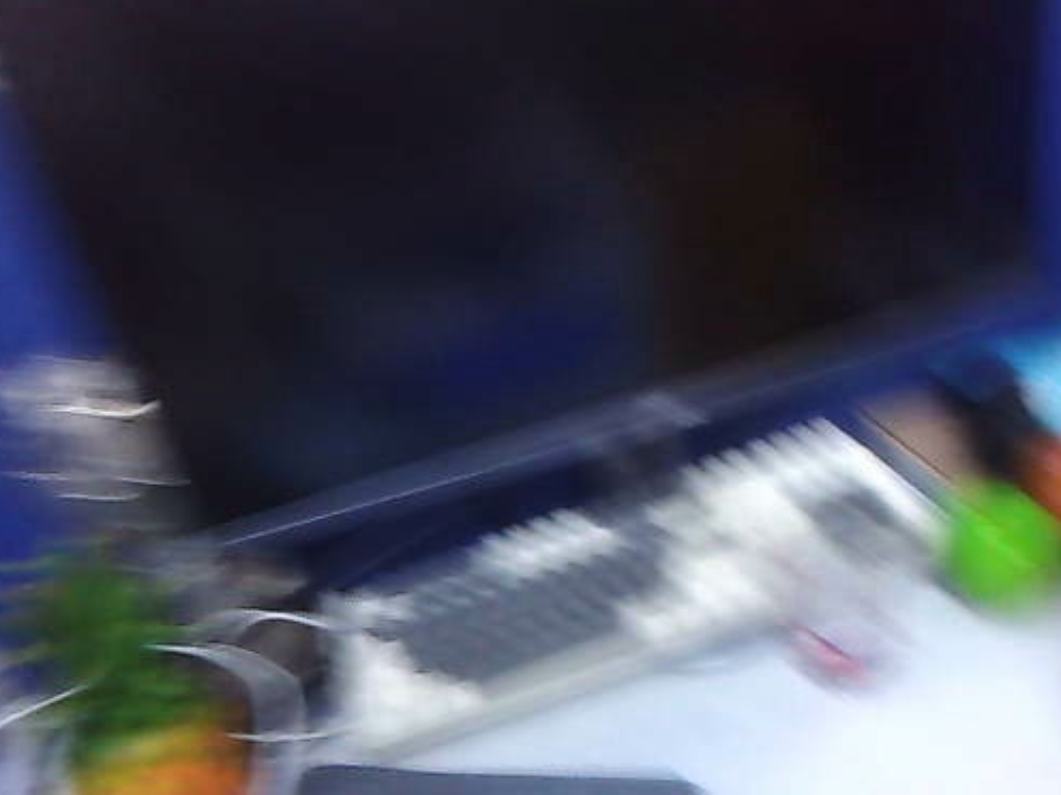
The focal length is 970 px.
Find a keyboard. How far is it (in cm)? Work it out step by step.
Pixel: (575, 598)
Endpoints: (332, 686), (906, 483)
Apparent span = √((906 − 332)² + (686 − 483)²) = 609 px
True span ≈ 45.4 cm
Depth = focal length × true span ÷ apparent span = 970 × 45.4 ÷ 609 = 72.3 cm
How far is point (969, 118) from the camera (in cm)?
62.8
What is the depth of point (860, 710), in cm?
63.8
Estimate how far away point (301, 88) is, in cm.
48.6
